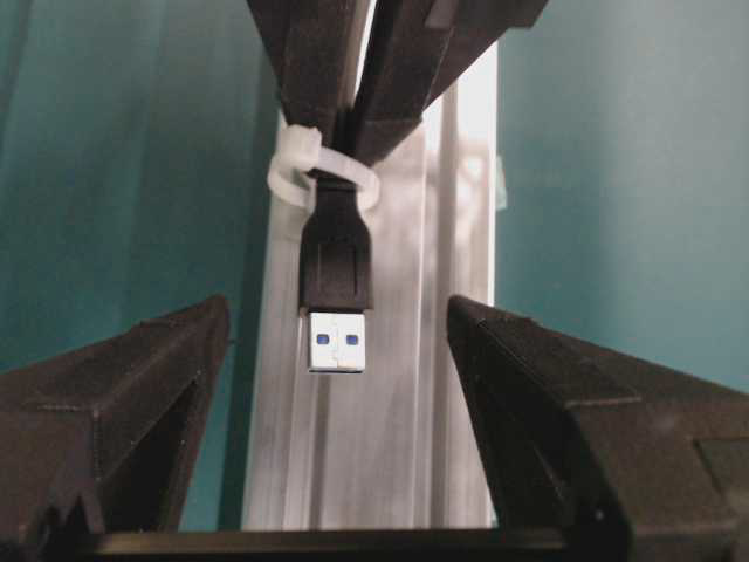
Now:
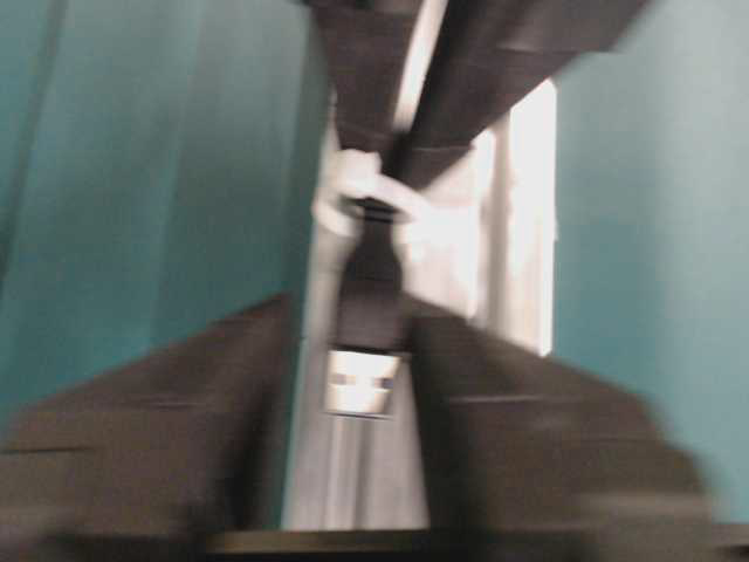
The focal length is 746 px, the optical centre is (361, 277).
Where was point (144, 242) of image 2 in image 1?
[114, 220]
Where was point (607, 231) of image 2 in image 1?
[554, 199]
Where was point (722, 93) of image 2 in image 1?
[663, 65]
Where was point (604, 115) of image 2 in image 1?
[550, 89]
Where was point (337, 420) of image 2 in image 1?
[296, 379]
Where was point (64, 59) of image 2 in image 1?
[34, 47]
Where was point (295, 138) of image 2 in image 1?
[256, 118]
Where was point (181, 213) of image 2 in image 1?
[149, 192]
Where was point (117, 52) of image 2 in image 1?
[84, 39]
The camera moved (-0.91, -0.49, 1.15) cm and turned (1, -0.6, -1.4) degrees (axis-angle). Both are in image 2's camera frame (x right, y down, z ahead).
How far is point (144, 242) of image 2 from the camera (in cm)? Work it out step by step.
Match in image 1: (114, 220)
Lens distortion: small
Corrected for the turn = (114, 220) rotated by (-1, 0.6, 1.4) degrees = (124, 227)
Disparity in x = 124 − 144 = -20 px
Pixels from centre = 124 − 361 = -237 px
Depth = (focal length × move right − pixels from centre × move ahead) / disparity = (746 × (-0.91) − (-237) × 1.15) / (-20) = (-678.86 − (-272.55)) / (-20) = -406.31 / (-20) = 20.3 cm
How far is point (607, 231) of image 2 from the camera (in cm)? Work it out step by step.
Match in image 1: (554, 199)
Lens distortion: small
Corrected for the turn = (554, 199) rotated by (-1, 0.6, 1.4) degrees = (564, 217)
Disparity in x = 564 − 607 = -43 px
Pixels from centre = 564 − 361 = 203 px
Depth = (focal length × move right − pixels from centre × move ahead) / disparity = (746 × (-0.91) − 203 × 1.15) / (-43) = (-678.86 − 233.45) / (-43) = -912.31 / (-43) = 21.2 cm
